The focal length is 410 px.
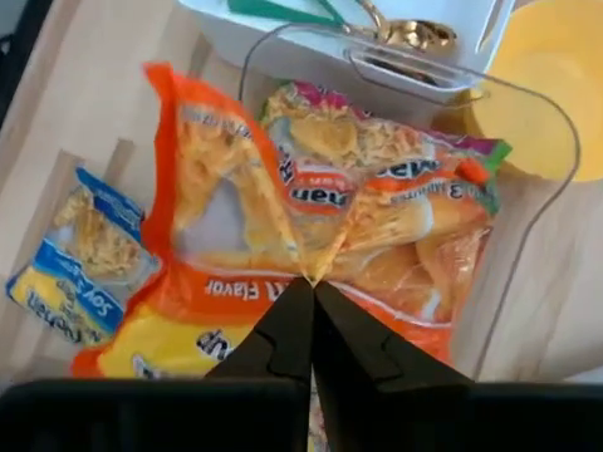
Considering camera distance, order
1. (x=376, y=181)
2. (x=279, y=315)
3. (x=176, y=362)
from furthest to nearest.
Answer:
(x=376, y=181), (x=176, y=362), (x=279, y=315)

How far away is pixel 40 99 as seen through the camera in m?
0.316

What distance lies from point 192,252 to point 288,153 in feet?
0.311

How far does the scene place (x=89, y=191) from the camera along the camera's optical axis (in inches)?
11.12

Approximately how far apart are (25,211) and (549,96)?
1.330 feet

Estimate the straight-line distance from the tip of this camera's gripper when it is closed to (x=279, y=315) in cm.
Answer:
3.0

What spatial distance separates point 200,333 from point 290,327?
6.9cm

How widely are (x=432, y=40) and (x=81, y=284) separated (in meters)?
0.287

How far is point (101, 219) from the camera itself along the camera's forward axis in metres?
0.274

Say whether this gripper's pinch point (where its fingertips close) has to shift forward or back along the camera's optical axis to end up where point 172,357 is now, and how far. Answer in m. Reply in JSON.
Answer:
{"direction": "forward", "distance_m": 0.026}

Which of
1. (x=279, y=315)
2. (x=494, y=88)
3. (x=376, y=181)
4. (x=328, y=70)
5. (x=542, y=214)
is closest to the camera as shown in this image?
(x=279, y=315)

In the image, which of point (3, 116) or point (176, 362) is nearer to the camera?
point (176, 362)

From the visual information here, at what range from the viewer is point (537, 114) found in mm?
284

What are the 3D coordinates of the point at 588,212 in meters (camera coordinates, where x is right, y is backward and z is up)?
(0.205, -0.304, 0.009)

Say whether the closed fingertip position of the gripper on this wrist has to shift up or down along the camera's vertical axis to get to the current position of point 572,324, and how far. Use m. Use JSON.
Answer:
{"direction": "down", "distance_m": 0.051}

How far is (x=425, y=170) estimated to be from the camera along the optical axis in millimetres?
200

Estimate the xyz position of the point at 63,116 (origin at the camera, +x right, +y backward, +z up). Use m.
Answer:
(-0.192, -0.315, 0.089)

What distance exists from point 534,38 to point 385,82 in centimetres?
13.4

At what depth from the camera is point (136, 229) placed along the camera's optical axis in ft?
0.885

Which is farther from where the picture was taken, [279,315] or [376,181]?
[376,181]

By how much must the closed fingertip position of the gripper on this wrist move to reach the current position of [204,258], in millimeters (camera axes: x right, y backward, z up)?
(-36, -27, 8)

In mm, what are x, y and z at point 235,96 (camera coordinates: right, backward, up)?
(-52, -314, 101)

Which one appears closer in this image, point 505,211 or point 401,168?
point 401,168

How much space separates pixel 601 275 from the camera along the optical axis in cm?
30.1

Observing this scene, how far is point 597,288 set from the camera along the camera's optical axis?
0.300 m

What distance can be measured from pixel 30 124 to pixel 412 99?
29.4cm

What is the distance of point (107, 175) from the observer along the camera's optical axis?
311mm
